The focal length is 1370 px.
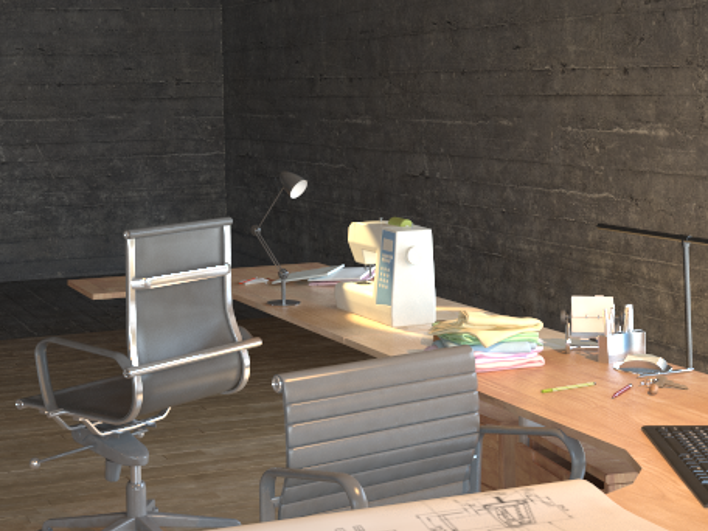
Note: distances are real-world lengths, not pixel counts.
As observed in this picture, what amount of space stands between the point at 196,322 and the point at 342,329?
515 mm

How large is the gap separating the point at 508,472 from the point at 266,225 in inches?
284

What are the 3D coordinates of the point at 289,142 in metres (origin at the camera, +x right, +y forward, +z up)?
(-0.47, 10.05, 0.90)

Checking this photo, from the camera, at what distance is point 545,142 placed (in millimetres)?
6938

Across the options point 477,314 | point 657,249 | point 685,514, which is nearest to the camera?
point 685,514

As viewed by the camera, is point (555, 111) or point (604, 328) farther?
point (555, 111)

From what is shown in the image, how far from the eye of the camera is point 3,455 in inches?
213

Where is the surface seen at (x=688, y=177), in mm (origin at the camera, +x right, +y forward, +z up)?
(1415, 5964, 380)

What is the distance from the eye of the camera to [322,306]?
167 inches

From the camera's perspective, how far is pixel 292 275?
4.82 meters

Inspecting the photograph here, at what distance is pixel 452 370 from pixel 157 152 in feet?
27.9

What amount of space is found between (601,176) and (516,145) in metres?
0.76

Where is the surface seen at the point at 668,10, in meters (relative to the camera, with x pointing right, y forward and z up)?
(1.36, 5.96, 1.10)

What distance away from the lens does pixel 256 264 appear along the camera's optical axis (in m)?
10.9

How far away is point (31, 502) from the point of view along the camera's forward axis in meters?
4.81

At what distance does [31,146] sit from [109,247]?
1.04 m

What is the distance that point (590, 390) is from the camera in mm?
3085

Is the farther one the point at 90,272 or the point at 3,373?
the point at 90,272

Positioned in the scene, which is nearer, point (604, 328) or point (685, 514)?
point (685, 514)

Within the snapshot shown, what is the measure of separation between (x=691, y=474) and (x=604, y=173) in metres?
4.20

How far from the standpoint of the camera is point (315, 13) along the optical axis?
9.43 m

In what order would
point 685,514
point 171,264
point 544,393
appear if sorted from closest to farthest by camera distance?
point 685,514 < point 544,393 < point 171,264

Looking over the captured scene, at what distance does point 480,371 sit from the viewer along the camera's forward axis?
3272mm
